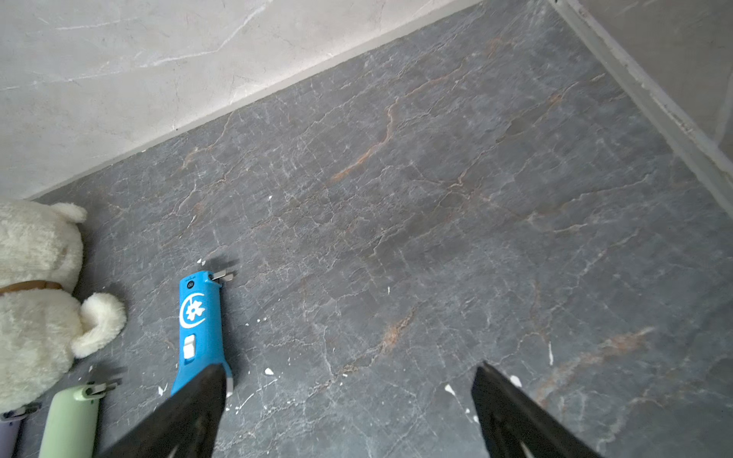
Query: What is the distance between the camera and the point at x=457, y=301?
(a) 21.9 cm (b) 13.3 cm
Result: (a) 21.9 cm
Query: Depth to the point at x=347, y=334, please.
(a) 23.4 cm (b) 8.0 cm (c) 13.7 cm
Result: (a) 23.4 cm
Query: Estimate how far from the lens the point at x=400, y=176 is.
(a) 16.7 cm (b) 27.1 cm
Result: (b) 27.1 cm
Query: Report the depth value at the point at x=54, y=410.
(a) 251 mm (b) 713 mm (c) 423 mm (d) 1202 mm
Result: (a) 251 mm
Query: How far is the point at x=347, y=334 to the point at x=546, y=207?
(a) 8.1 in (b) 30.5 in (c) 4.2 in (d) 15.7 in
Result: (a) 8.1 in
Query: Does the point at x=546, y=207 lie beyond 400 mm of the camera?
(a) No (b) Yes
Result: (a) No
